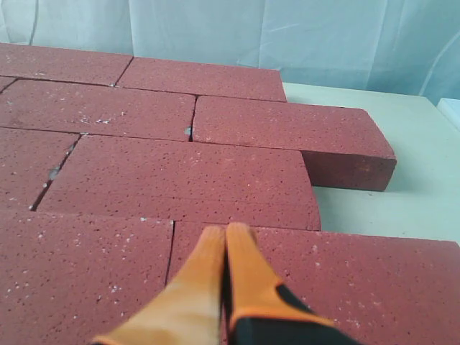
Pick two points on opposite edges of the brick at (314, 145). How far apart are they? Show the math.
True size ≈ 23.1 cm
Edge pixels: (192, 134), (392, 152)
Apparent size = √((392 − 192)² + (152 − 134)²) = 201 px
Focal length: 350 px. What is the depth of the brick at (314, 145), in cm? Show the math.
Distance = focal length × true size ÷ apparent size = 350 × 23.1 ÷ 201 = 40.2 cm
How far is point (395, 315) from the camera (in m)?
0.238
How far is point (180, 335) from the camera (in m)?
0.060
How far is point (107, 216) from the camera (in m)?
0.287
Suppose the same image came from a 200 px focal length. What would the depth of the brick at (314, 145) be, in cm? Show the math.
Distance = focal length × true size ÷ apparent size = 200 × 23.1 ÷ 201 = 23.0 cm
